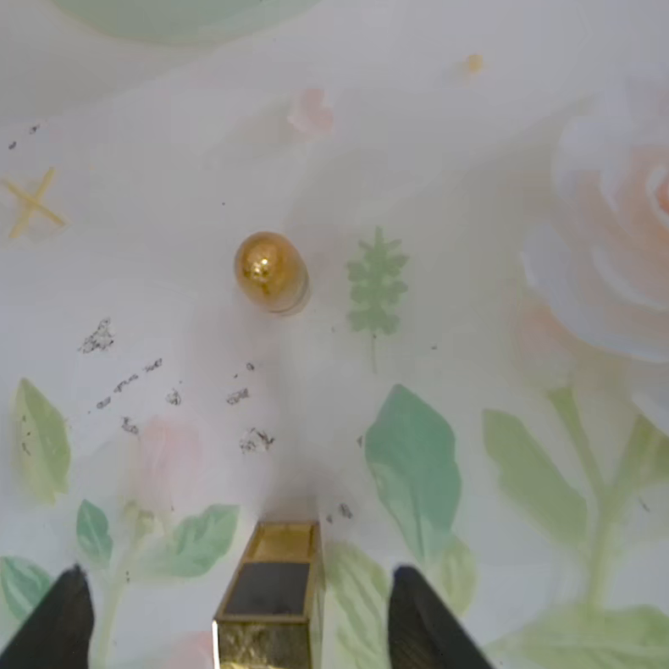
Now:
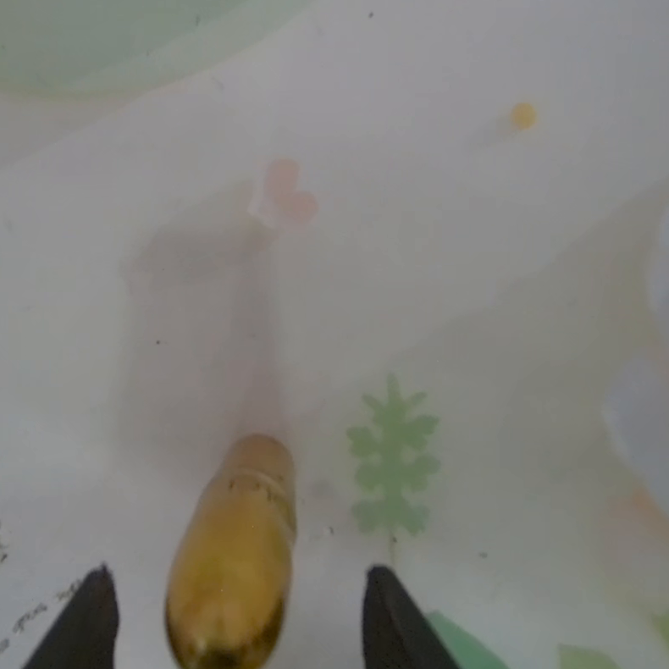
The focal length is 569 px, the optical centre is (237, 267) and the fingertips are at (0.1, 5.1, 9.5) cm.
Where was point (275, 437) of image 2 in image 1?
[298, 267]
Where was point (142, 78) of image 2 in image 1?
[223, 34]
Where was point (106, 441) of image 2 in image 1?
[184, 267]
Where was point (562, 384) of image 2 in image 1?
[492, 236]
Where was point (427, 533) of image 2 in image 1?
[397, 332]
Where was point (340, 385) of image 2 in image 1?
[343, 234]
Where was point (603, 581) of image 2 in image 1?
[514, 367]
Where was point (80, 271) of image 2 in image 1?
[174, 157]
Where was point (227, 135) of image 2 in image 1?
[277, 71]
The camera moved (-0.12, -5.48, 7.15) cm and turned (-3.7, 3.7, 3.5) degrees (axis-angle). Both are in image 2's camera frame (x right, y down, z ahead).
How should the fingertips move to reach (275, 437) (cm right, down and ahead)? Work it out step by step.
Match in image 1: (298, 267)
Lens distortion: small
With the camera's turn undone = (298, 267) rotated by (3.7, -3.7, -3.5) degrees = (260, 228)
Shift in y = 228 − 437 = -209 px
Pixels from centre = 228 − 267 = -39 px
Depth = (focal length × move down − pixels from centre × move ahead) / shift = (569 × (-5.48) − (-39) × 7.15) / (-209) = (-3118.12 − (-278.85)) / (-209) = -2839.27 / (-209) = 13.6 cm
Right of the camera ≈ 0.9 cm
Down from the camera ≈ 3.8 cm
Offset = (right, down, depth) − fingertips = (0.9, 3.8, 13.6) − (0.1, 5.1, 9.5) = (0.8, -1.3, 4.1) cm
Would closing now pinch that exact spot? no
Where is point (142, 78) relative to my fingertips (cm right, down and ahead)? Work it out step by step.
Match in image 1: (223, 34)
Lens distortion: small, but non-square pixels can throw off triangulation
Estimated depth ≈ 15.2 cm
Right of the camera ≈ -2.5 cm
Down from the camera ≈ -4.7 cm
Offset = (right, down, depth) − fingertips = (-2.5, -4.7, 15.2) − (0.1, 5.1, 9.5) = (-2.6, -9.8, 5.7) cm
Would closing now pinch that exact spot? no
